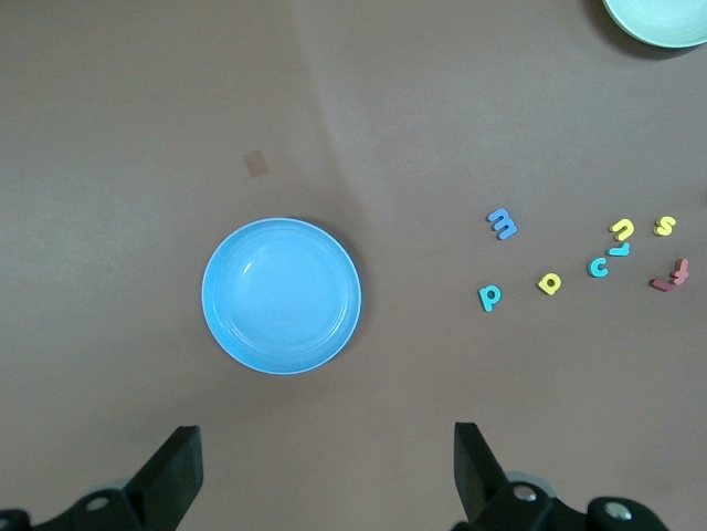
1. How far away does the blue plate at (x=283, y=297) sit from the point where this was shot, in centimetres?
Roughly 54.9 cm.
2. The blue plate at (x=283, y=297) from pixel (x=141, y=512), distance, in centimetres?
Roughly 44.2 cm.
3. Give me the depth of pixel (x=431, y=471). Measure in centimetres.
Roughly 58.9 cm.
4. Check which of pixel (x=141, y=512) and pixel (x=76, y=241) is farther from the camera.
Pixel (x=76, y=241).
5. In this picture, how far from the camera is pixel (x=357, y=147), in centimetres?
Roughly 53.0 cm.
